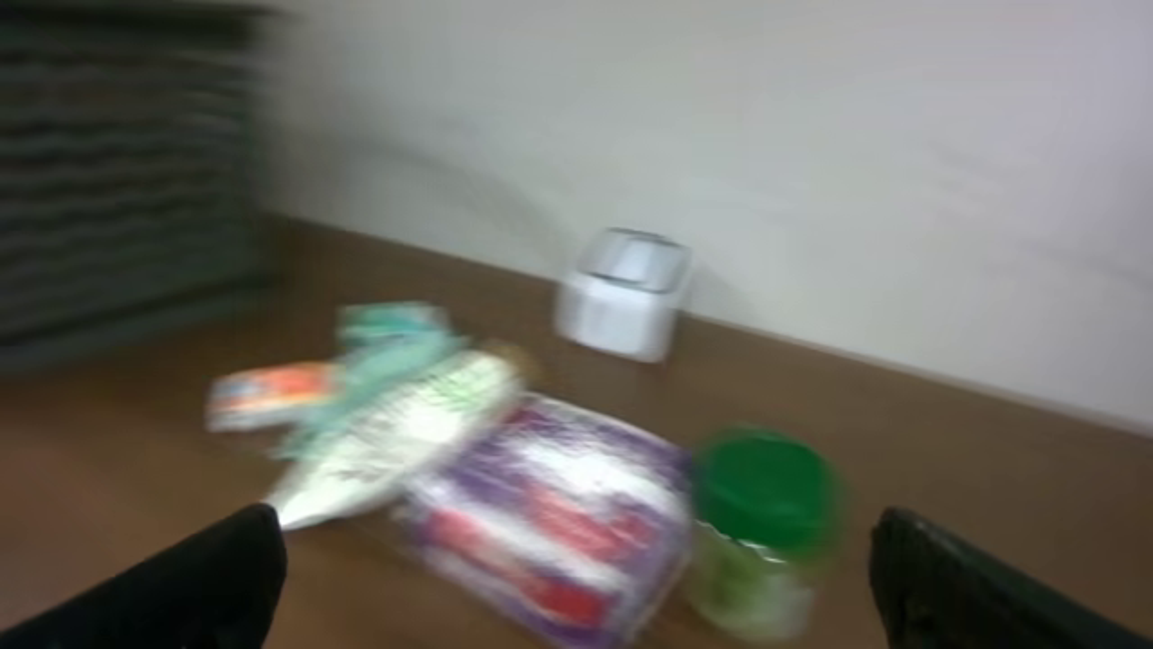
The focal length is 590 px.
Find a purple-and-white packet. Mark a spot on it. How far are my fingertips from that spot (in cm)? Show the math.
Where the fingertips would meet: pixel (570, 537), depth ≈ 9.5 cm
Purple-and-white packet: pixel (546, 521), depth ≈ 28.1 cm
Forward = object depth − fingertip depth = 28.1 − 9.5 = 18.6 cm
Right of the fingertips ≈ -1.2 cm
Down from the fingertips ≈ 6.1 cm
Distance = √(forward² + right² + down²) = √(18.6² + (-1.2)² + 6.1²) = 19.6 cm
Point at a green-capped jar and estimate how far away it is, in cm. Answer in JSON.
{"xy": [766, 487], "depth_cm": 27.5}
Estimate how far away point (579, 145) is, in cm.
66.3
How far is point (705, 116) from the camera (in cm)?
58.4
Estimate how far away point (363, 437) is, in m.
0.358
